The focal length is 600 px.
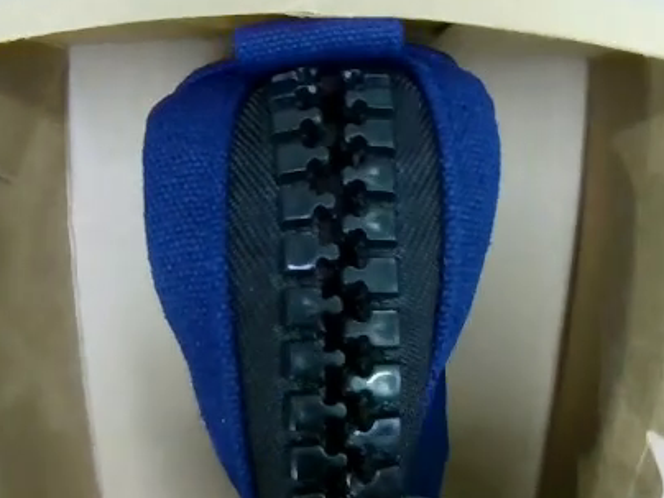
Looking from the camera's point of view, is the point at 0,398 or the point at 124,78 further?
the point at 124,78

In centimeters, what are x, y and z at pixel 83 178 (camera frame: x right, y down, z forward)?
(-8.7, -2.6, 19.6)

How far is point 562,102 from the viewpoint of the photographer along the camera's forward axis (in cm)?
20.0

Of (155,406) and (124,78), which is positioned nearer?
(124,78)

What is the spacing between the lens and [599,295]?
7.49 inches

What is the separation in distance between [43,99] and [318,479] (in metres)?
0.15

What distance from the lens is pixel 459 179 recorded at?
0.09 meters

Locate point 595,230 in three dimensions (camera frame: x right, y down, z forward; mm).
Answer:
(92, -7, 194)

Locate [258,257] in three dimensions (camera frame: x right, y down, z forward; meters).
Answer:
(-0.011, 0.001, 0.088)

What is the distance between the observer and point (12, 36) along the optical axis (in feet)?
0.34

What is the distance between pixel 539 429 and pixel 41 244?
19.8cm

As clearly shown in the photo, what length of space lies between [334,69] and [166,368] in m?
0.15

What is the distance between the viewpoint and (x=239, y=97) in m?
0.09

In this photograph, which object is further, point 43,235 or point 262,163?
point 43,235

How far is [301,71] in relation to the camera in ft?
0.30

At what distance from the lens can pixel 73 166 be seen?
194 mm

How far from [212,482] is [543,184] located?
0.17m

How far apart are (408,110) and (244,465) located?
62 mm

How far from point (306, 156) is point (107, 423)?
171 millimetres

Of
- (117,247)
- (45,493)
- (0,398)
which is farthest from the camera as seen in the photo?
(117,247)

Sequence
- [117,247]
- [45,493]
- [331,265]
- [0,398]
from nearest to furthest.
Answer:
[331,265] < [0,398] < [45,493] < [117,247]

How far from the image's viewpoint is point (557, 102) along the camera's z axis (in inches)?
7.87

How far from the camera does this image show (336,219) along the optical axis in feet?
0.29
